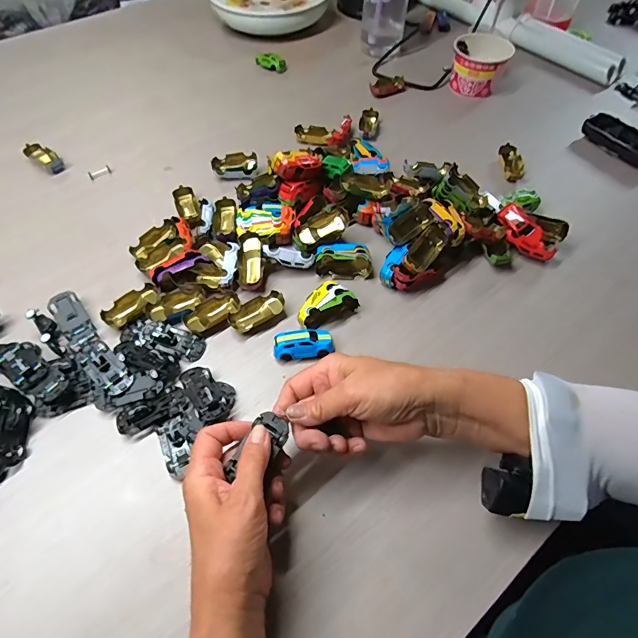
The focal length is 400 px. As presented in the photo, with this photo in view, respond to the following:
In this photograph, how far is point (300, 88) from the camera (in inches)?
27.49

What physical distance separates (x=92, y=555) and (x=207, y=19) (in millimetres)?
1001

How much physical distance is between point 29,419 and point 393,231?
0.430 m

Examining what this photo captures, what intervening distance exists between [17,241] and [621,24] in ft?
3.518

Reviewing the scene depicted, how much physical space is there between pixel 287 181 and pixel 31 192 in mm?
366

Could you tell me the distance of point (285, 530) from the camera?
1.102 feet

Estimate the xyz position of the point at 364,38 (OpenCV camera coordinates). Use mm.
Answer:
(87, -543, 779)

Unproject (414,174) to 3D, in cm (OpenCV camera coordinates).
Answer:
(12.8, -19.4, 53.9)

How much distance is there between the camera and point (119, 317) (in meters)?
0.448

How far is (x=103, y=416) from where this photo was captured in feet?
1.282

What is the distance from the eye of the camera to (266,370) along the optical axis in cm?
41.9

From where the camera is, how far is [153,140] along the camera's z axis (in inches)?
24.84

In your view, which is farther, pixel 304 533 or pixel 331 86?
pixel 331 86

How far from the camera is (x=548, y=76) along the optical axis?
69.0 centimetres

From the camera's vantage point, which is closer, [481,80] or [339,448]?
[339,448]

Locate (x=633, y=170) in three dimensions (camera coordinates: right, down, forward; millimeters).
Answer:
(439, -208, 561)

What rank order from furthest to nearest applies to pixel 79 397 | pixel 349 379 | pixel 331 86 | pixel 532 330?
pixel 331 86, pixel 532 330, pixel 79 397, pixel 349 379

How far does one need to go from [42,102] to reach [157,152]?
0.282 metres

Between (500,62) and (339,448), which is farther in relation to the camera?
(500,62)

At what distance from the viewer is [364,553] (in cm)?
33.2

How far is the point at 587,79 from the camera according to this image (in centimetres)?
66.3

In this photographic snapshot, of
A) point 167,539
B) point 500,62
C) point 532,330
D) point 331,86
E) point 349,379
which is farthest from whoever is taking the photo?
point 331,86

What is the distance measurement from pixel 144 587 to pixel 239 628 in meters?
0.120
